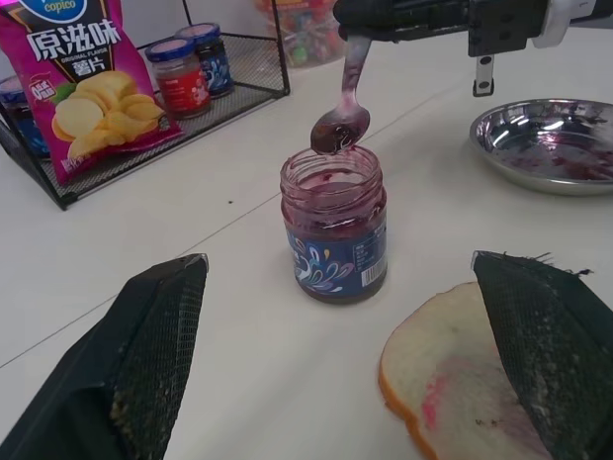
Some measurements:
What's the depth of the slim silver spoon at column 341, row 118 in this frame? [inches]
about 8.3 in
What's the depth of the surface at column 391, row 446 in this frame? [inches]
about 6.9 in
What's the depth of the surface at column 443, row 432 in this frame? [inches]
about 6.4 in
What's the depth of the surface at column 213, row 129 in this frame? [inches]
about 18.6 in
What's the depth of the surface at column 257, row 426 in this frame? [inches]
about 7.5 in
What's the depth of the surface at column 210, row 84 in this frame? [inches]
about 21.0 in
